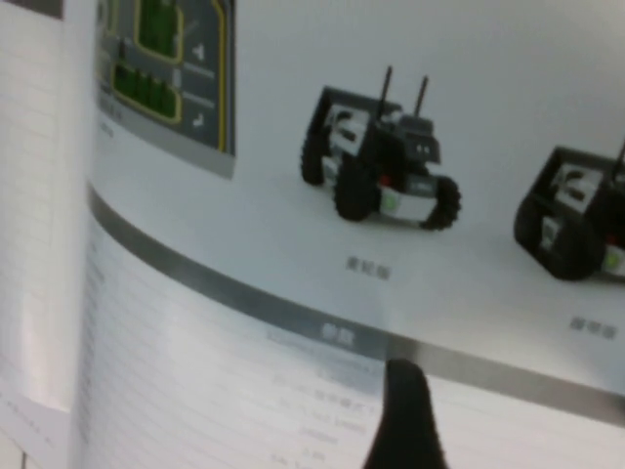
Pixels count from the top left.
1. distance from camera to the wheeled-robot photos at <386, 171>?
A. 0.236 meters B. 0.027 meters C. 0.056 meters D. 0.115 meters
D
2. How far into the scene is the page at <244, 382>, counting from the camera?
A. 0.016 meters B. 0.070 meters C. 0.144 meters D. 0.034 meters
C
3. distance camera pixel <439, 284>
A. 0.070 meters B. 0.119 meters C. 0.203 meters
B
4. What's the depth of pixel <140, 91> in this frame?
A. 0.135 meters B. 0.077 meters
A
5. What's the distance from my viewpoint to pixel <184, 37>?
A. 0.088 meters B. 0.124 meters
B
